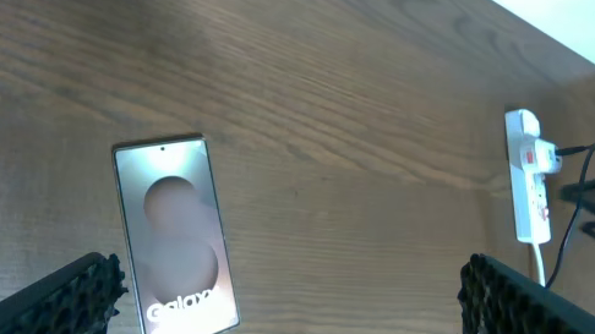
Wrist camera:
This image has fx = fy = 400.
### How far do I shift left or right to line up with the phone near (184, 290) in centimetres? Roughly is fine. Number only. Positive means right.
-9

### From the camera, how far is the phone in centimetres? Roughly is fine. Number only.
32

